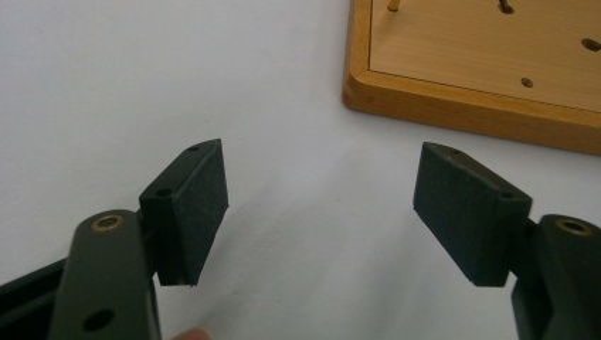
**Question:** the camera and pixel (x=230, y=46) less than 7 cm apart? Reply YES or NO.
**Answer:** NO.

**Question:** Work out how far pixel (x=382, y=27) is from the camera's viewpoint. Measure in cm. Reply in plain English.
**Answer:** Pixel (x=382, y=27) has a depth from the camera of 15.4 cm.

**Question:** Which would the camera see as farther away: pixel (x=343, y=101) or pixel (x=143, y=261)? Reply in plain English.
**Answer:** Between pixel (x=343, y=101) and pixel (x=143, y=261), the greater distance from the camera belongs to pixel (x=343, y=101).

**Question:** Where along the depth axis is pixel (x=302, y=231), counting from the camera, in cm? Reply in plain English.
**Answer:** Pixel (x=302, y=231) is at a depth of 12.3 cm.

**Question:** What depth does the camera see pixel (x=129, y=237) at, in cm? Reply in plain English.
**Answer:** The z-distance from the camera to pixel (x=129, y=237) is 6.7 cm.

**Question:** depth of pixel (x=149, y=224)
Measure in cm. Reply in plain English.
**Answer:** From the lens, pixel (x=149, y=224) is about 7.4 cm away.

